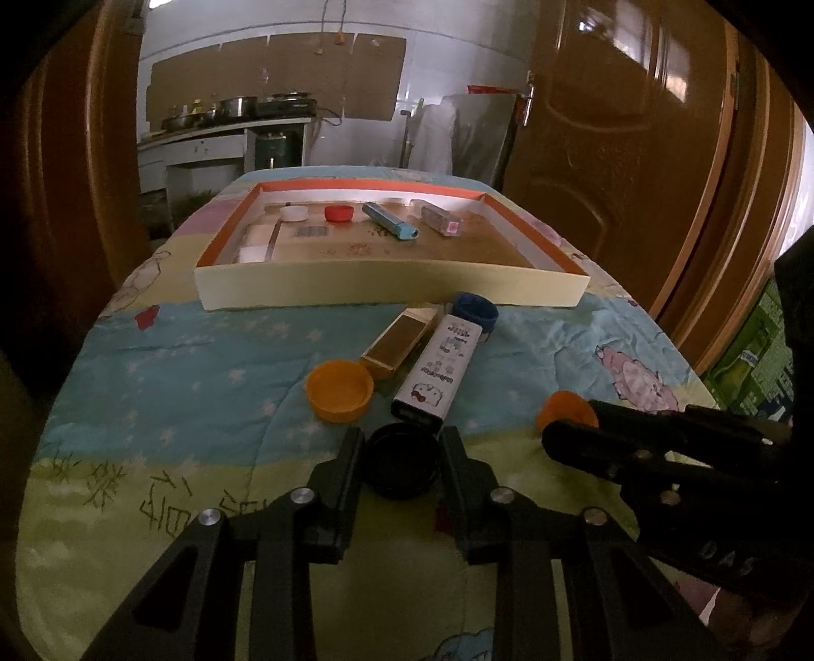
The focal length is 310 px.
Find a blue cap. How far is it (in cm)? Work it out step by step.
Position in the image: (475, 310)
Edge pixels: (455, 298), (496, 321)
Size in the image = √((496 - 455)² + (321 - 298)²) = 47 px
True size ≈ 3.1 cm
Depth = focal length × true size / size in the image = 310 × 3.1 / 47 = 20.4 cm
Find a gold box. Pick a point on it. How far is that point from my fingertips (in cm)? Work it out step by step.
Where the fingertips would meet: pixel (402, 437), depth ≈ 13.1 cm
Gold box: pixel (399, 343), depth ≈ 15.8 cm
Forward = object depth - fingertip depth = 15.8 - 13.1 = 2.7 cm
Right of the fingertips ≈ -0.2 cm
Down from the fingertips ≈ -4.1 cm
Distance = √(forward² + right² + down²) = √(2.7² + (-0.2)² + (-4.1)²) = 4.9 cm
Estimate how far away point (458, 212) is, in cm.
37.8
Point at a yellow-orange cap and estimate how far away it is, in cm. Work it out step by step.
Position in the image: (338, 389)
Edge pixels: (304, 391), (373, 391)
Size in the image = 373 - 304 = 69 px
True size ≈ 3.1 cm
Depth = focal length × true size / size in the image = 310 × 3.1 / 69 = 13.9 cm
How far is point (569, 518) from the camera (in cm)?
6.9
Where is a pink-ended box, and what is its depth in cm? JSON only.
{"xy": [440, 218], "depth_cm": 29.4}
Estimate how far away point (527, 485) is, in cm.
12.4
